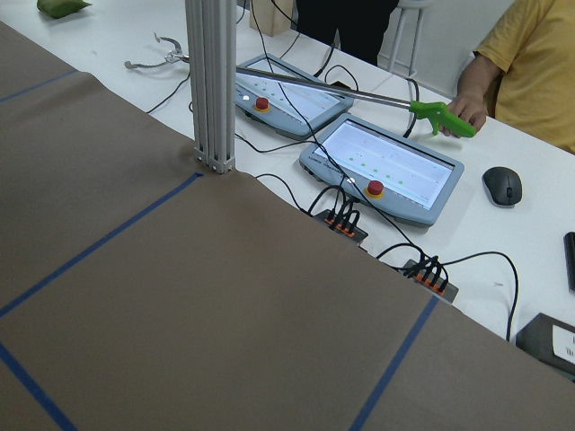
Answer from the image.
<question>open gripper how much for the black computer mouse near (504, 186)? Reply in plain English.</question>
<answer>Around 2.5 inches, I'd say.</answer>
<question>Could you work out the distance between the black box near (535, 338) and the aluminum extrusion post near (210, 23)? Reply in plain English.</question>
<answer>Close to 24.3 inches.</answer>
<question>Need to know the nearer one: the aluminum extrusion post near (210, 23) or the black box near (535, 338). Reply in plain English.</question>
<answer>The aluminum extrusion post is in front.</answer>
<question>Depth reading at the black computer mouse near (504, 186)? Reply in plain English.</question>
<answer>33.9 inches from the camera.</answer>
